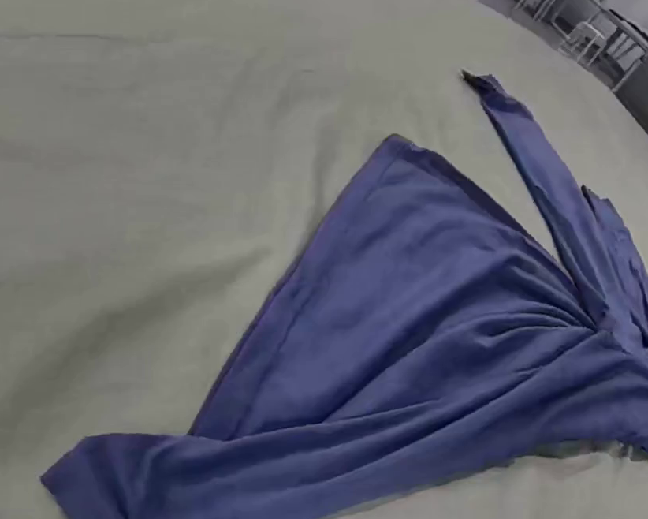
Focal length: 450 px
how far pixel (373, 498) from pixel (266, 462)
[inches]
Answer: about 2.2 in
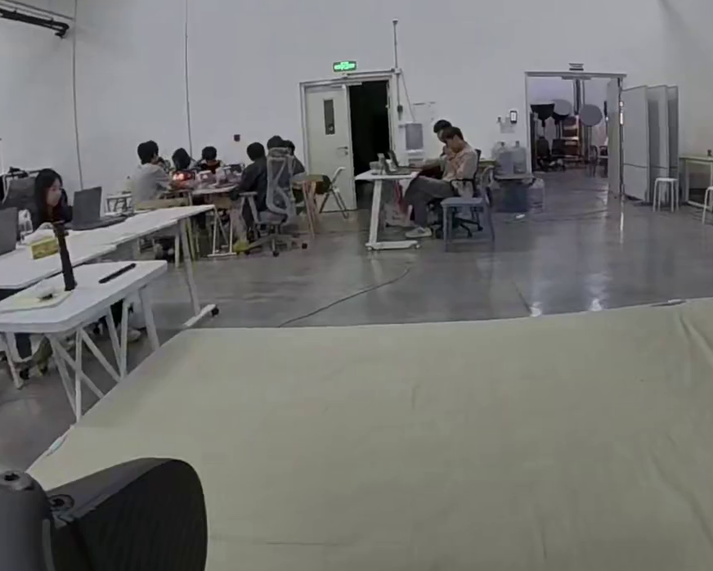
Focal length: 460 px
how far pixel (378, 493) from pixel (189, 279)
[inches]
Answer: about 100.6 in
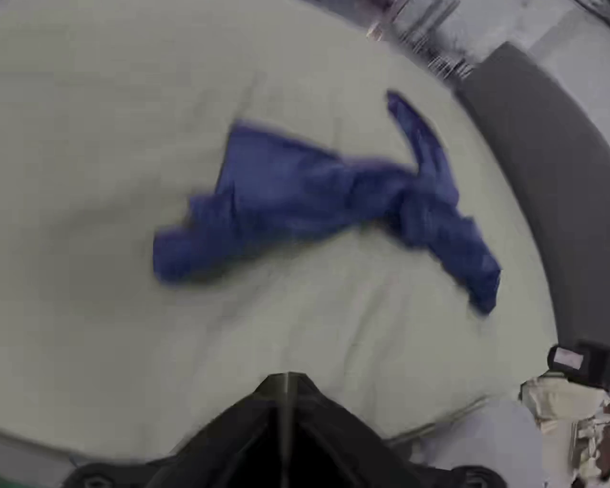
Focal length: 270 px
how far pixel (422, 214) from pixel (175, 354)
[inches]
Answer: about 12.6 in
